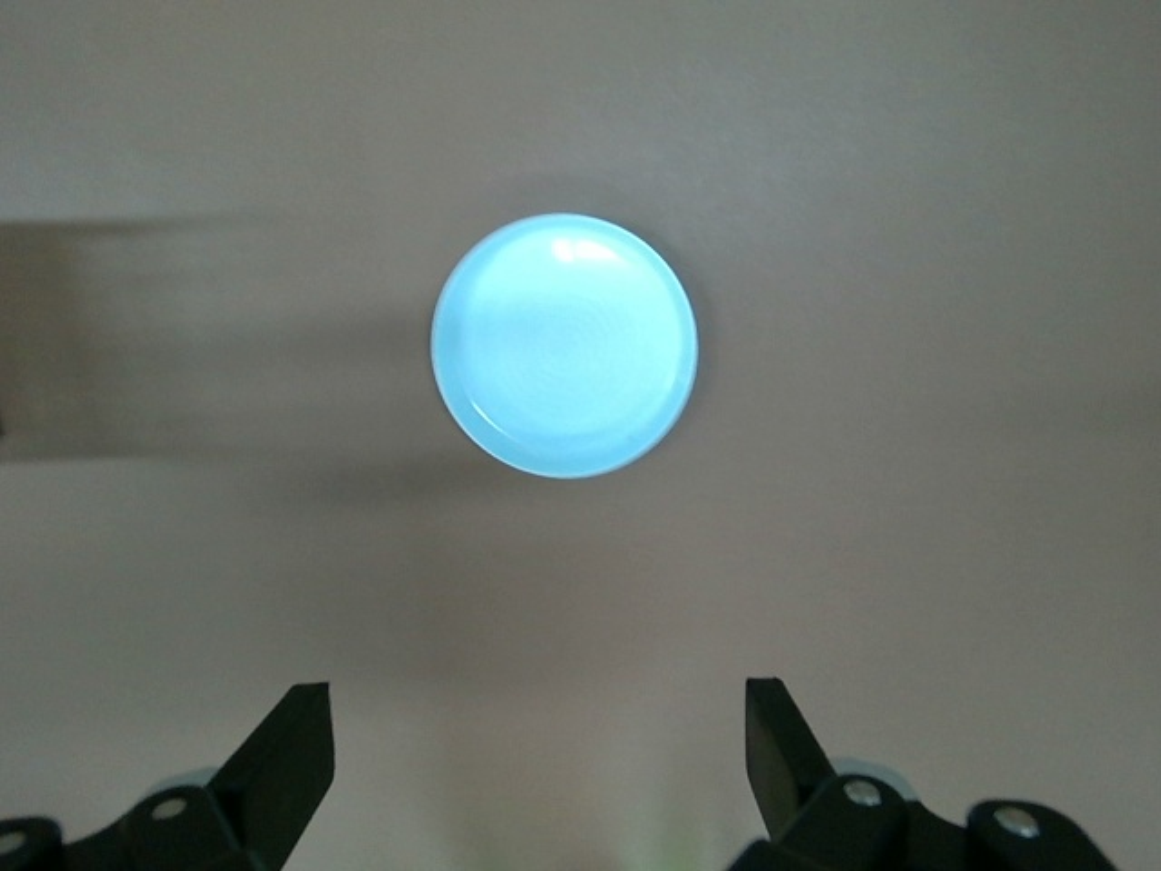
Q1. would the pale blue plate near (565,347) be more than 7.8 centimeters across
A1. yep

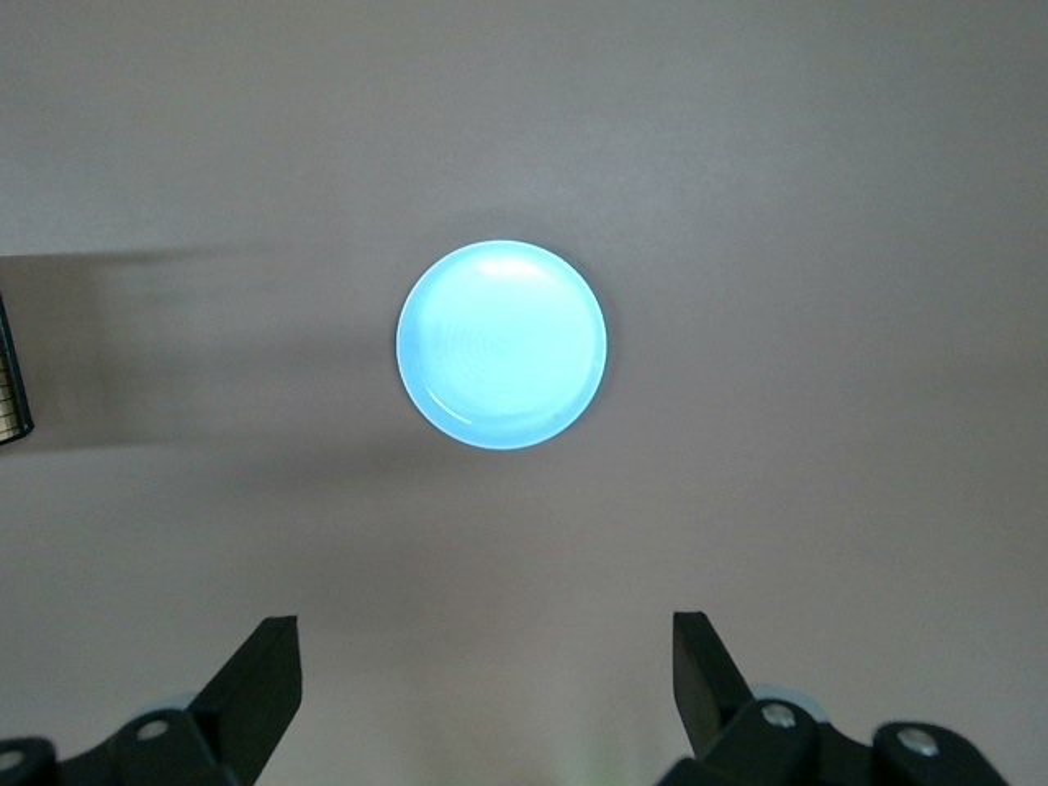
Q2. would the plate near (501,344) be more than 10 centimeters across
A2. yep

